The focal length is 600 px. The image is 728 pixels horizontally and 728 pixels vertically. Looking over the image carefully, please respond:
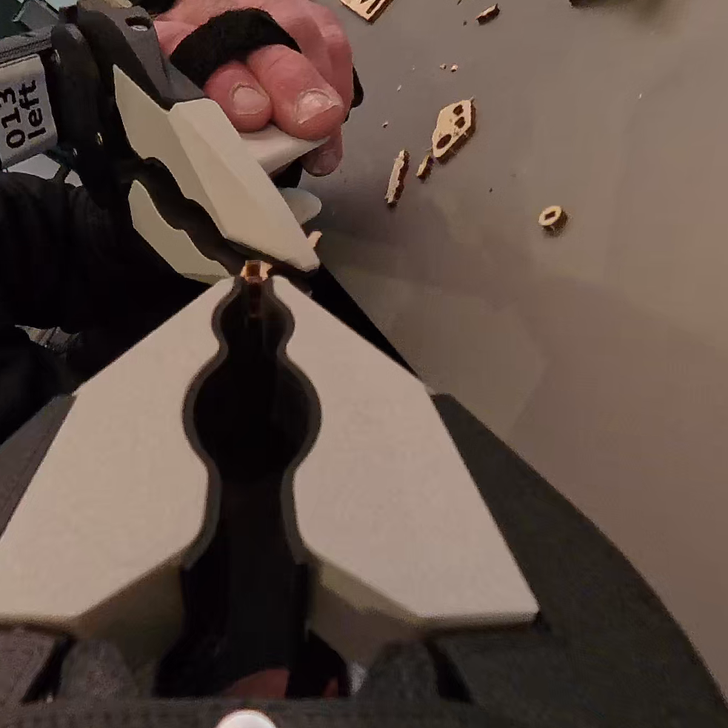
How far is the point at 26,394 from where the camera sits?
37.0cm

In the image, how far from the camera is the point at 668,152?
0.20 metres

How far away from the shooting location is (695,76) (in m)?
0.20

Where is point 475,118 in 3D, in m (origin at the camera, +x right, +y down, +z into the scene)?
(0.044, -0.111, 0.272)

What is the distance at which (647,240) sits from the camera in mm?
187

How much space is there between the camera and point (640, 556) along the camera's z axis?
15.1cm

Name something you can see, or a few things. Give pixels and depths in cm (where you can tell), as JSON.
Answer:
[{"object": "grey bench", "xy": [659, 181], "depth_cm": 19.4}, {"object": "pale block", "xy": [252, 269]}]

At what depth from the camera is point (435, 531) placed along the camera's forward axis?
7.7 centimetres

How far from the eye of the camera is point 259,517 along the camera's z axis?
13.55 inches

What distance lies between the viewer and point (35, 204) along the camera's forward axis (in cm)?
43.8
